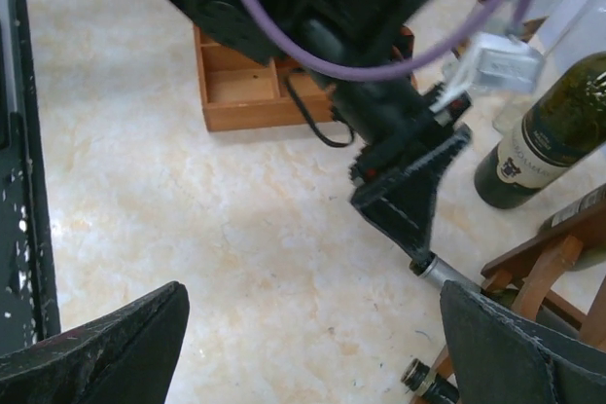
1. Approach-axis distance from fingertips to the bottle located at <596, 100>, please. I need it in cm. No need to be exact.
Still 24 centimeters.
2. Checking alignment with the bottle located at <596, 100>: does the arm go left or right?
I'd say right.
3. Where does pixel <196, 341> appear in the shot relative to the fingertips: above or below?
Pixel <196, 341> appears below the fingertips in the shot.
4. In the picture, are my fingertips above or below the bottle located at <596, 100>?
In the picture, the fingertips are below the bottle located at <596, 100>.
